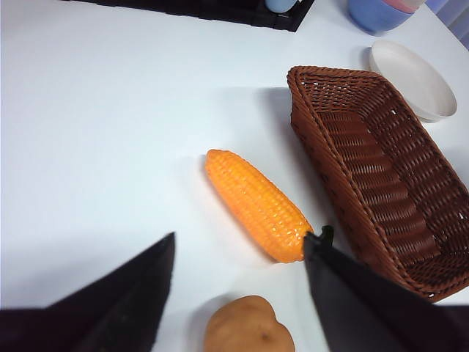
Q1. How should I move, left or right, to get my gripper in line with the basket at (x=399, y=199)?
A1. right

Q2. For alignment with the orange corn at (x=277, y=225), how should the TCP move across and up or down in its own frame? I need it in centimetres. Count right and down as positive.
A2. (3.3, 7.2)

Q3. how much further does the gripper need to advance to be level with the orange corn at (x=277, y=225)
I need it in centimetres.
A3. 14.6

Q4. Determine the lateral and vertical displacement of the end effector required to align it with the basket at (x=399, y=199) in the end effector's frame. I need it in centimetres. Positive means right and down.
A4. (20.0, 10.2)

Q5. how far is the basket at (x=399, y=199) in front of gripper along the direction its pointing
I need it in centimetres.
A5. 26.7

